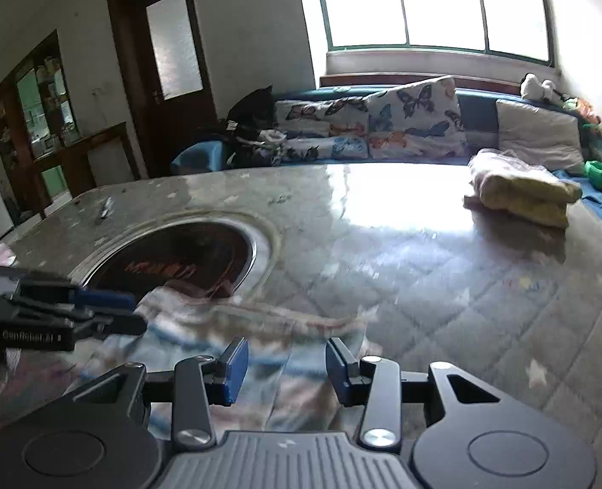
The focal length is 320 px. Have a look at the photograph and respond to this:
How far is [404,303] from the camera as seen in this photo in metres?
0.255

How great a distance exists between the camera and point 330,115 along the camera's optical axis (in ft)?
5.899

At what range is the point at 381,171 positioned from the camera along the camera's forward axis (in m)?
0.532

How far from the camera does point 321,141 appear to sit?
175.5 cm

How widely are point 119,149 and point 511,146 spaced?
10.307ft

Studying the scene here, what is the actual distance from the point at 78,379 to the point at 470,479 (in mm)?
271

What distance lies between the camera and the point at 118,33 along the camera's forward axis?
1.986m

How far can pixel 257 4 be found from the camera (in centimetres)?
171.3

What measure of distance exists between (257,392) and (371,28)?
2.927 metres

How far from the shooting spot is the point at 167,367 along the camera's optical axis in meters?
0.195

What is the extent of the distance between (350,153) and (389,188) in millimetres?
1315

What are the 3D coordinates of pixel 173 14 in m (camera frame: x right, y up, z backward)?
(-1.086, 2.079, -2.111)

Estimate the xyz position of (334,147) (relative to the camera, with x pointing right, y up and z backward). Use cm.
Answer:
(18.8, 53.9, -171.5)

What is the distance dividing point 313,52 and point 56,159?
220.2 centimetres

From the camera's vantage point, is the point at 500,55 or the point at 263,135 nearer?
the point at 263,135

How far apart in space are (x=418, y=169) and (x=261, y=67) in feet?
6.164

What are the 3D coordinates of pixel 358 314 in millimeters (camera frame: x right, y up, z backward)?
(47, -57, -251)

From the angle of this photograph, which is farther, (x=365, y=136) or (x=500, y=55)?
(x=500, y=55)

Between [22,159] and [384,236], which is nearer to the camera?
[384,236]

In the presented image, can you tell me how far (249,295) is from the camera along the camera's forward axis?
29.3cm

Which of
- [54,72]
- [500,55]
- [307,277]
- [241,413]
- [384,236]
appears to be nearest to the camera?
[241,413]

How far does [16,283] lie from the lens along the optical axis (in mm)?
177

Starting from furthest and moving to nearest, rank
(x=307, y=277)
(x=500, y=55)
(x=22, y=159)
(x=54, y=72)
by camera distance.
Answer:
(x=22, y=159), (x=54, y=72), (x=500, y=55), (x=307, y=277)
